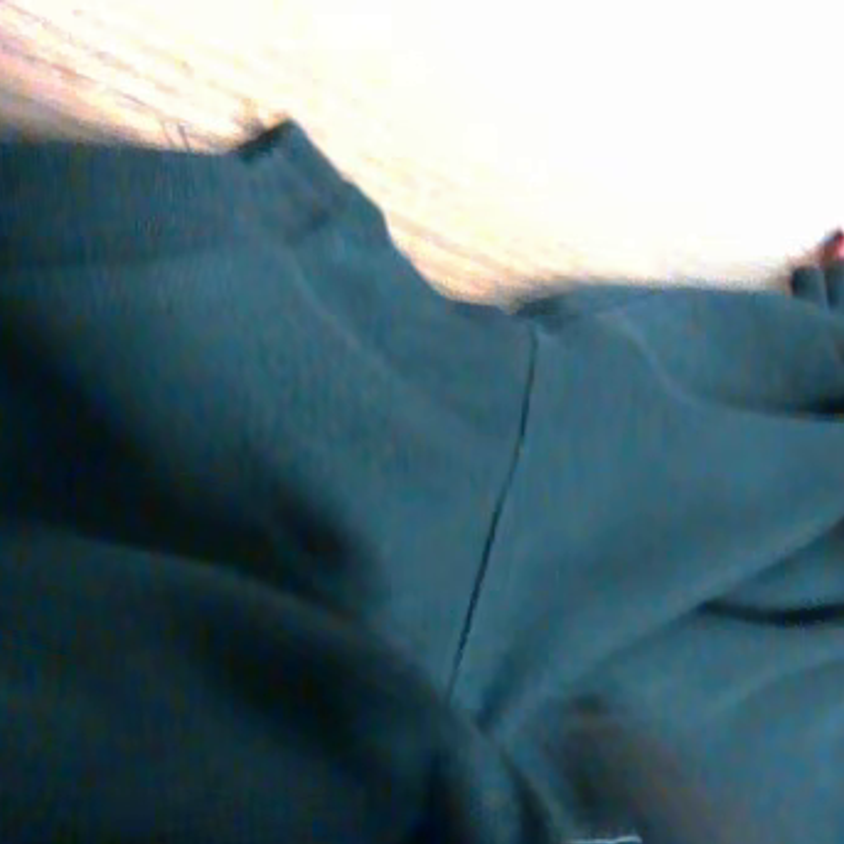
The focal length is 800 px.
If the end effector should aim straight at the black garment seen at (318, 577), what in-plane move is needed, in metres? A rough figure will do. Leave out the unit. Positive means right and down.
(-0.01, 0.00)

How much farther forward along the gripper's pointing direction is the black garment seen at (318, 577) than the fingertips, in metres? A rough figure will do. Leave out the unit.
0.03

